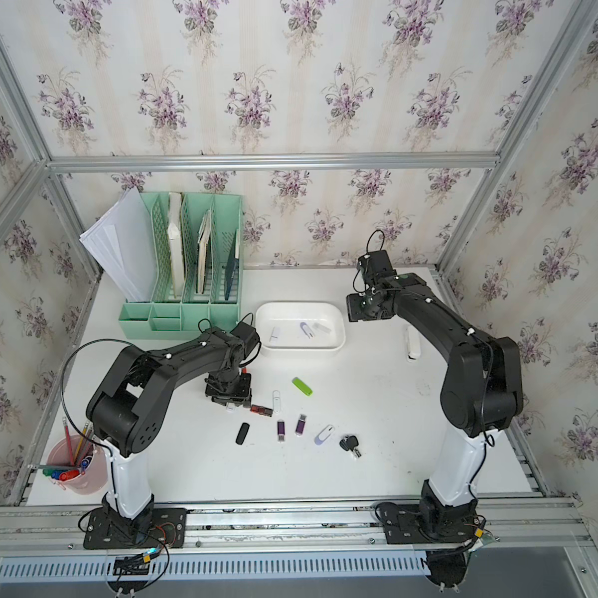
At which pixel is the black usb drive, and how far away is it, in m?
(242, 432), 0.874 m
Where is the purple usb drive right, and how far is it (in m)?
(300, 431), 0.880 m
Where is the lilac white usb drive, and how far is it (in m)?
(321, 437), 0.867 m
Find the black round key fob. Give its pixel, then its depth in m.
(349, 442), 0.832 m
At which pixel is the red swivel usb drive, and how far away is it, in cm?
(260, 410), 90.7 cm
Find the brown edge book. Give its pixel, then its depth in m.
(206, 230), 1.027 m
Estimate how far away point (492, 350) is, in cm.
53.9
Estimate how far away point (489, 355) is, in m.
0.55
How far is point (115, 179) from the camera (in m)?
1.02
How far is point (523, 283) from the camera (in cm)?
92.1
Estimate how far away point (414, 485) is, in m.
0.81
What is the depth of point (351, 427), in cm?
90.4
